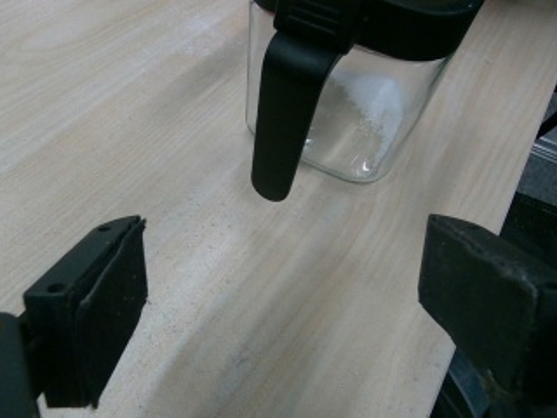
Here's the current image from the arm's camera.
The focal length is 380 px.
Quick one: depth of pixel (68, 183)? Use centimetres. The depth is 16.0 centimetres.
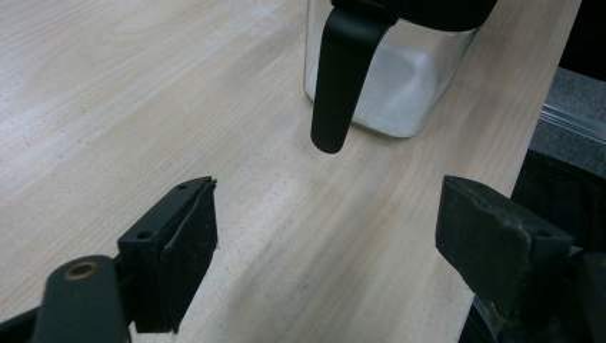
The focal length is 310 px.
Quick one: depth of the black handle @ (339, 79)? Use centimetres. The depth is 11.0 centimetres.
